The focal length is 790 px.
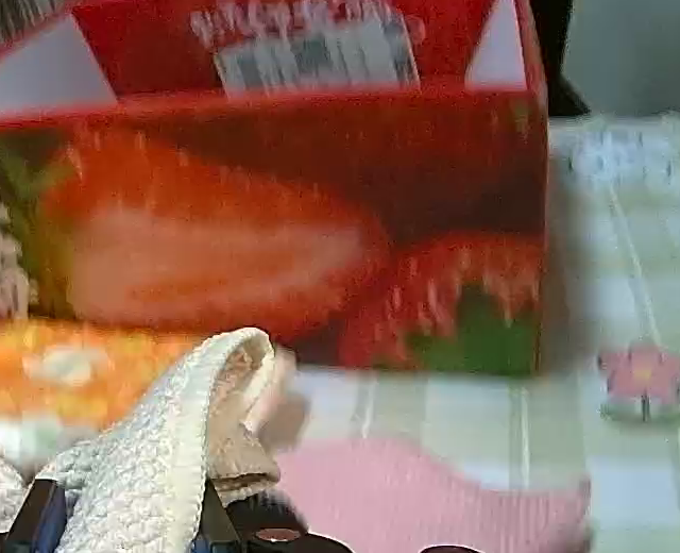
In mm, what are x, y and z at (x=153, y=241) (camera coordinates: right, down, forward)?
(-79, -15, 332)

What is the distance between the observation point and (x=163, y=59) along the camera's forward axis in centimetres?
52.3

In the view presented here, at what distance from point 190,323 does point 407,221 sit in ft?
0.374

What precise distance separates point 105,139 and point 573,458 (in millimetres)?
224

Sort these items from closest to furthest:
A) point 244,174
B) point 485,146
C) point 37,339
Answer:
point 485,146, point 244,174, point 37,339

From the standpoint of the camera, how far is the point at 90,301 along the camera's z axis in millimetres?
359

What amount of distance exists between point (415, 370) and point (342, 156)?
10.3 centimetres

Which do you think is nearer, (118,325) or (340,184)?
(340,184)

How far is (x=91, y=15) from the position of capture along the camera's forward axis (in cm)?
51.5

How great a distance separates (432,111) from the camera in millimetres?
275

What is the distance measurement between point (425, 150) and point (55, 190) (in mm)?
160

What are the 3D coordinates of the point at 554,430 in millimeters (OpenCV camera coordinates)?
(89, 59, 309)

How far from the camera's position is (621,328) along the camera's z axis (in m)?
0.358

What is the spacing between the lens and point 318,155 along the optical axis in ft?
0.966

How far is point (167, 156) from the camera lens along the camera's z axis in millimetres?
306

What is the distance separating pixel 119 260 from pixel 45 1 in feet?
2.540

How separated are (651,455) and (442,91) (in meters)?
0.158

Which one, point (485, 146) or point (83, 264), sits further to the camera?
point (83, 264)

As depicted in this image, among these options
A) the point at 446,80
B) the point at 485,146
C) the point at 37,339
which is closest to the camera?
the point at 485,146

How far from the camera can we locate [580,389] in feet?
1.073

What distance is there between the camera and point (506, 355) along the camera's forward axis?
33.0 centimetres

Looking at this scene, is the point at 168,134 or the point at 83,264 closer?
the point at 168,134

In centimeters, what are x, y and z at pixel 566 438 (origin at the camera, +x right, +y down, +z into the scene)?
(9.3, 6.2, 30.5)
